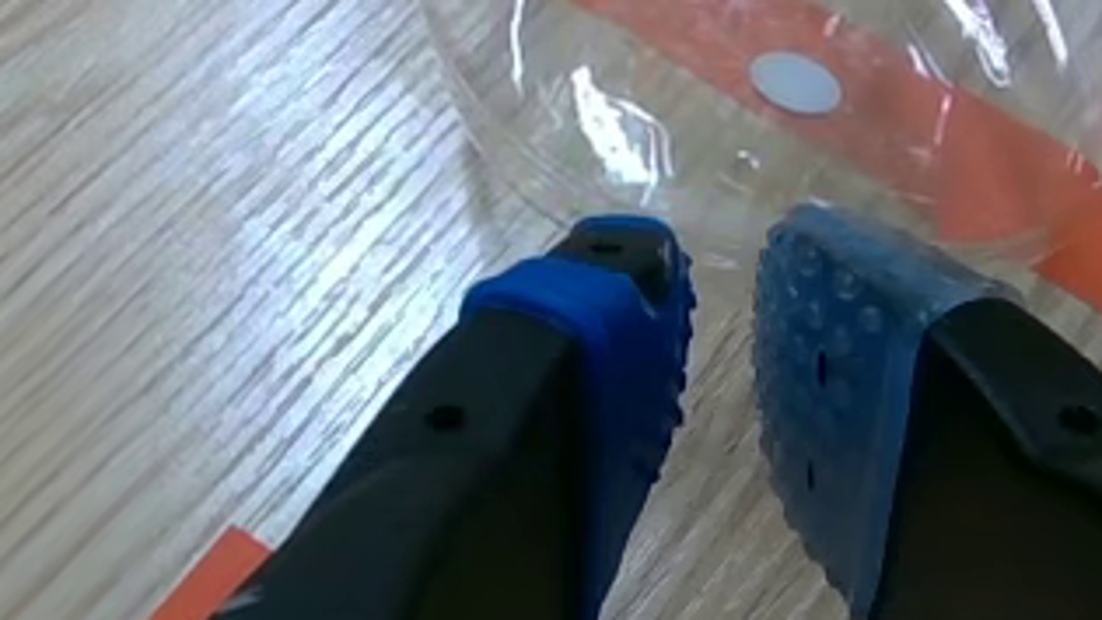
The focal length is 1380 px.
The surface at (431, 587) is 3.0 in above the table.
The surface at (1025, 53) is 0.0 in above the table.
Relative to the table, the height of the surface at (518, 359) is 2.4 in.
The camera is 5.8 in above the table.
